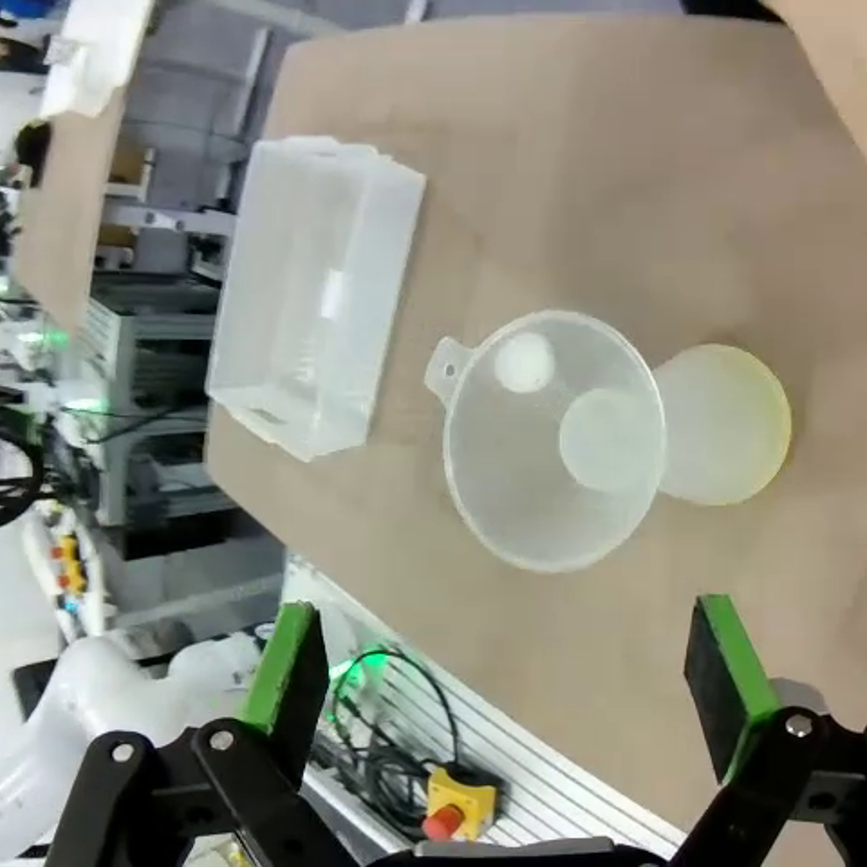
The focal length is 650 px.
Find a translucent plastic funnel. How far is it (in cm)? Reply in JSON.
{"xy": [555, 419], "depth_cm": 30.2}
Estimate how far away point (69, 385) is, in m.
1.48
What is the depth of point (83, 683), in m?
0.63
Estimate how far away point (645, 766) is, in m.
0.46
